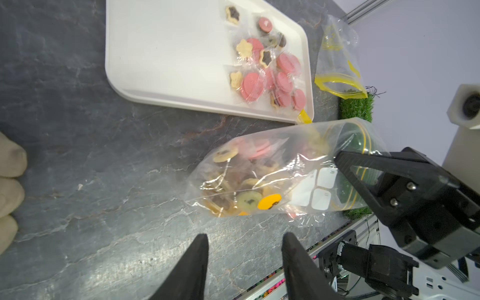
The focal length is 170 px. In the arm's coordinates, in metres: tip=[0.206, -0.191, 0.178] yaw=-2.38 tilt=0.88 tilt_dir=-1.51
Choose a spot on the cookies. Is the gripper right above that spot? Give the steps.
Cookies: at (256, 153)
Where the gripper would land: (166, 205)
Gap right in the image ≈ 0.055 m
Gap up in the image ≈ 0.057 m
Image right, in the arm's axes = (cos(yaw), sin(yaw)) = (cos(-2.38), sin(-2.38)) = (-0.724, -0.690)
Image up, in the arm's axes = (-sin(yaw), cos(yaw)) = (0.690, -0.724)
Move = gap right × image right + gap up × image up = 0.055 × (-0.724, -0.690) + 0.057 × (0.690, -0.724) = (0.000, -0.079) m
Target = tip + move = (0.206, -0.191) + (0.000, -0.079) = (0.206, -0.270) m
Length of the move = √(0.000² + (-0.079)²) = 0.079 m
Lined up (within 0.02 m)? 0.079 ≥ 0.02, so no
